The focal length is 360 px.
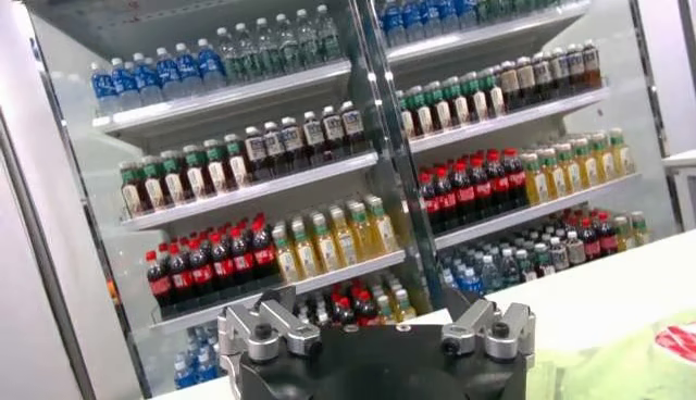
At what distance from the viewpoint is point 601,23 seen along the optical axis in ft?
4.426

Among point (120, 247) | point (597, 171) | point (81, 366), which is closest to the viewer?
point (120, 247)

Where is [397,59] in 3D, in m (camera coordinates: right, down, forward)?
(0.163, -0.511, 1.261)

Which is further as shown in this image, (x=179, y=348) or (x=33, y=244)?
(x=33, y=244)

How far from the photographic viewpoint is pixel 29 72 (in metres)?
1.648

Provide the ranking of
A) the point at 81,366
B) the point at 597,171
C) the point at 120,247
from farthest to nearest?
the point at 81,366 > the point at 597,171 > the point at 120,247

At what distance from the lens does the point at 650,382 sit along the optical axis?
0.316 m

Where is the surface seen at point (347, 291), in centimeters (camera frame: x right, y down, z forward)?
(-1.5, 34.2, 138.7)

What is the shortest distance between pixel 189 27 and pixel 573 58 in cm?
147.3

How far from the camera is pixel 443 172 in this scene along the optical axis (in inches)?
51.79

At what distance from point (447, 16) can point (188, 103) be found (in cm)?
99.1

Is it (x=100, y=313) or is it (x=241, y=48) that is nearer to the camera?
(x=241, y=48)

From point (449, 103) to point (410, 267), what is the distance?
0.626 meters

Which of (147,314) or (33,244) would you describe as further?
(33,244)

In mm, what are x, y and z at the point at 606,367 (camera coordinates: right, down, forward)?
(251, 162, 347)

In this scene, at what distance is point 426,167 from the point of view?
5.083ft

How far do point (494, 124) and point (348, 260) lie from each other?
2.397 feet

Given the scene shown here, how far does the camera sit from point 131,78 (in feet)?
3.820

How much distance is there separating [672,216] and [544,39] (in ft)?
2.921

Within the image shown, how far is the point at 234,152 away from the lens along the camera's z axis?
1.221m

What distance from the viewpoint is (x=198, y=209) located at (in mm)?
1188

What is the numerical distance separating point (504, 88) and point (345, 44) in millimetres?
624

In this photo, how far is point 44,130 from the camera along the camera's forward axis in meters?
1.659
